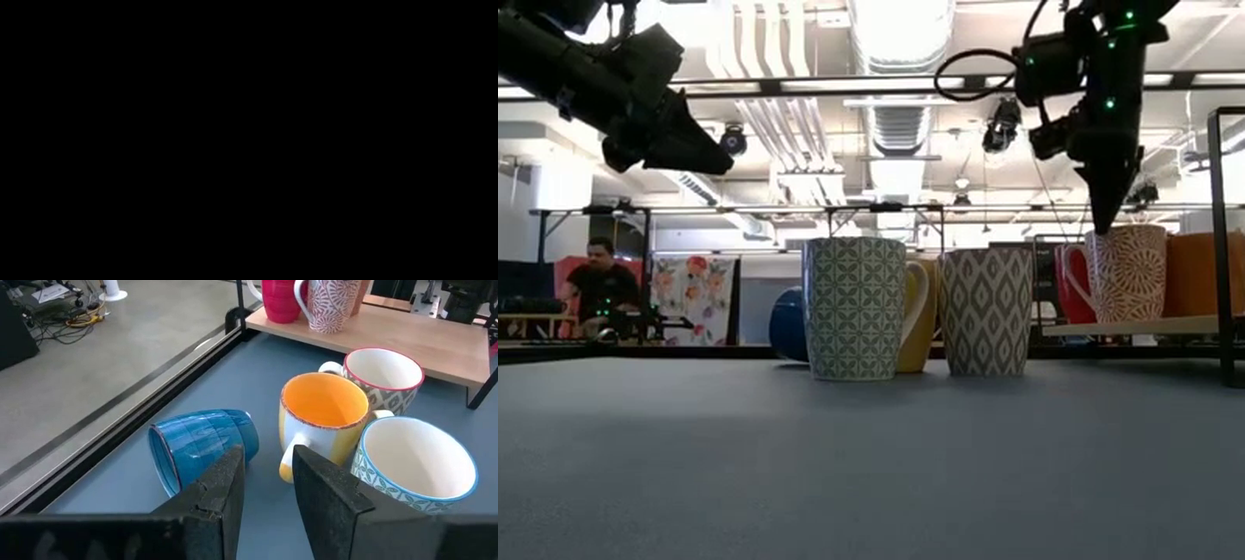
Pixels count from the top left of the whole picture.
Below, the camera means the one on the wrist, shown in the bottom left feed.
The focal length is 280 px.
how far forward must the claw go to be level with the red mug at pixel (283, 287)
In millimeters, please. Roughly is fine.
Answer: That'd be 421 millimeters.
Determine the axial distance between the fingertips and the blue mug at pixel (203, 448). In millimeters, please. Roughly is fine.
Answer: 136 millimeters from the fingertips.
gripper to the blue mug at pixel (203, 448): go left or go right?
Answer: The answer is left.
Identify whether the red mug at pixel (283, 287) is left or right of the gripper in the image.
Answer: I'd say right.
